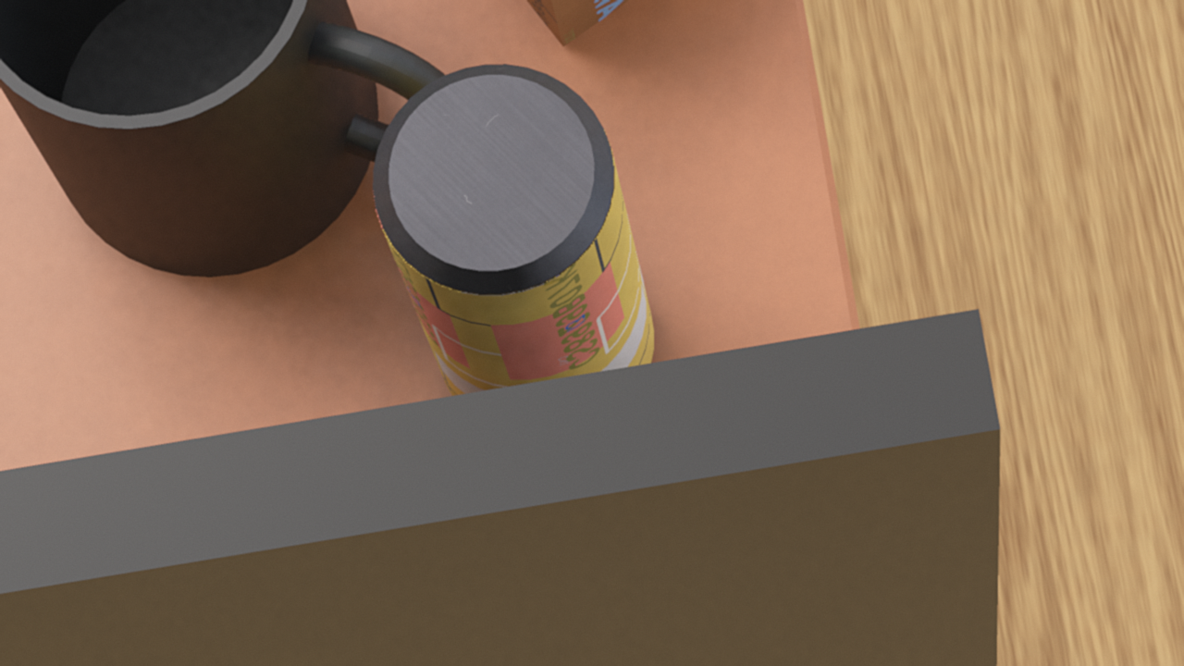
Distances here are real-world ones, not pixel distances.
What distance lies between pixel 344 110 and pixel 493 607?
0.335 meters

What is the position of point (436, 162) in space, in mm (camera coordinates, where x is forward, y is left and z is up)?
(987, 34, 37)

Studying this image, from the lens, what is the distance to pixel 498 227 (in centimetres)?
98.1

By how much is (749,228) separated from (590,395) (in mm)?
403

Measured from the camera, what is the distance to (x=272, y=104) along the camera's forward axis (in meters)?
1.039

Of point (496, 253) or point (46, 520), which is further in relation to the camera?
point (496, 253)

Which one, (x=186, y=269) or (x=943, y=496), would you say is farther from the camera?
(x=186, y=269)

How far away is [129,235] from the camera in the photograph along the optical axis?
1.104 meters

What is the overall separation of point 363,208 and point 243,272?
0.034 metres

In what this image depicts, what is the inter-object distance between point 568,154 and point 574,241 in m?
0.020

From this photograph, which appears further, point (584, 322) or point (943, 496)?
point (584, 322)

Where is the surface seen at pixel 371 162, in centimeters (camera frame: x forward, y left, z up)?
(113.1, 5.5, 4.3)

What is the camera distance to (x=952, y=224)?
210.9cm

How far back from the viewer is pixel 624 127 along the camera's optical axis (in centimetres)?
112.8

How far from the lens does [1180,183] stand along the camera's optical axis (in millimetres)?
2105

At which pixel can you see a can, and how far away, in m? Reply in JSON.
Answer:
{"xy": [511, 230], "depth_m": 0.981}

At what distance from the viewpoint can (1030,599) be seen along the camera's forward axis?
2055 mm

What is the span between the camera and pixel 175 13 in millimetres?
1142
